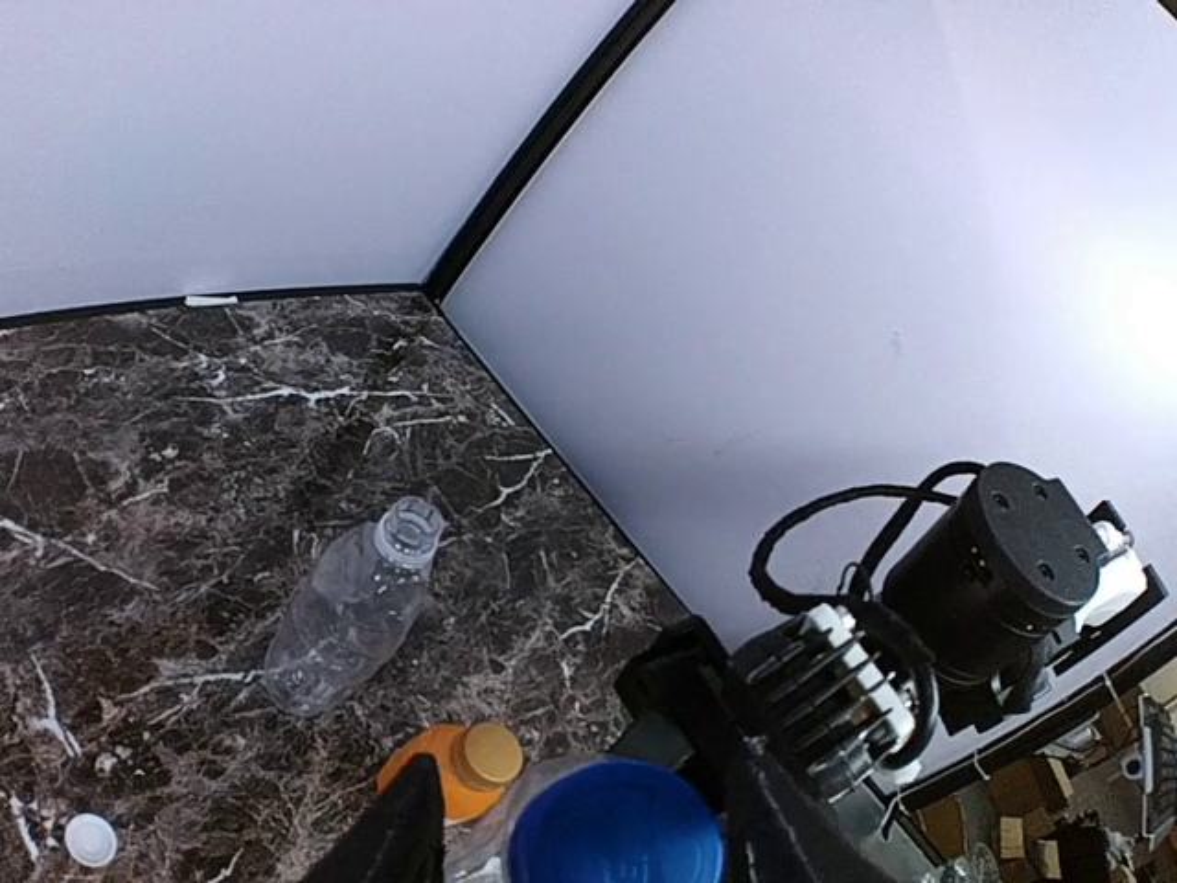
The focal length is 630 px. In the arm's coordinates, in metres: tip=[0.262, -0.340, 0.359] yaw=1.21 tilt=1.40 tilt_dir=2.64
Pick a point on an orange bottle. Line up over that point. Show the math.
Orange bottle: at (480, 758)
Going straight down, the gripper lands at: (588, 778)
Offset right in the image ≈ 0.096 m (measured in the arm's xy plane; from this camera angle, the point appears left of the landing spot)
Offset up in the image ≈ 0.112 m
Image right, in the arm's axes = (cos(yaw), sin(yaw)) = (cos(1.21), sin(1.21)) = (0.353, 0.936)
Image up, in the arm's axes = (-sin(yaw), cos(yaw)) = (-0.936, 0.353)
Move = offset right × image right + offset up × image up = 0.096 × (0.353, 0.936) + 0.112 × (-0.936, 0.353) = (-0.071, 0.129) m
Target = tip + move = (0.262, -0.340) + (-0.071, 0.129) = (0.191, -0.211) m
Distance to move = √((-0.071)² + 0.129²) = 0.147 m
Lined up before the move (within 0.02 m)? 0.147 ≥ 0.02, so no
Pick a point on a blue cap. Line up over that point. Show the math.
Blue cap: at (622, 819)
Going straight down, the gripper lands at: (588, 778)
Offset right in the image ≈ -0.002 m
Offset up in the image ≈ -0.010 m
Image right, in the arm's axes = (cos(yaw), sin(yaw)) = (cos(1.21), sin(1.21)) = (0.353, 0.936)
Image up, in the arm's axes = (-sin(yaw), cos(yaw)) = (-0.936, 0.353)
Move = offset right × image right + offset up × image up = -0.002 × (0.353, 0.936) + (-0.010) × (-0.936, 0.353) = (0.009, -0.005) m
Target = tip + move = (0.262, -0.340) + (0.009, -0.005) = (0.271, -0.345) m
Distance to move = √(0.009² + (-0.005)²) = 0.010 m
Lined up before the move (within 0.02 m)? 0.010 < 0.02, so yes
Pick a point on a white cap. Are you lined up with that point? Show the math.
White cap: at (92, 841)
Going straight down, the gripper lands at: (588, 778)
Offset right in the image ≈ -0.091 m
Offset up in the image ≈ 0.013 m (measured in the arm's xy plane; from this camera angle, the point appears below the landing spot)
Image right, in the arm's axes = (cos(yaw), sin(yaw)) = (cos(1.21), sin(1.21)) = (0.353, 0.936)
Image up, in the arm's axes = (-sin(yaw), cos(yaw)) = (-0.936, 0.353)
Move = offset right × image right + offset up × image up = -0.091 × (0.353, 0.936) + 0.013 × (-0.936, 0.353) = (-0.044, -0.081) m
Target = tip + move = (0.262, -0.340) + (-0.044, -0.081) = (0.218, -0.421) m
Distance to move = √((-0.044)² + (-0.081)²) = 0.092 m
Lined up (within 0.02 m)? 0.092 ≥ 0.02, so no
